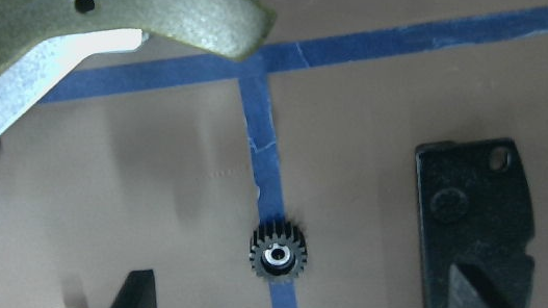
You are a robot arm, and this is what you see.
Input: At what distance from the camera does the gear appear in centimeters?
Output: 18.1 cm
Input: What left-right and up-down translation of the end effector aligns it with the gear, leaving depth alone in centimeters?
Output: left by 0.6 cm, up by 0.0 cm
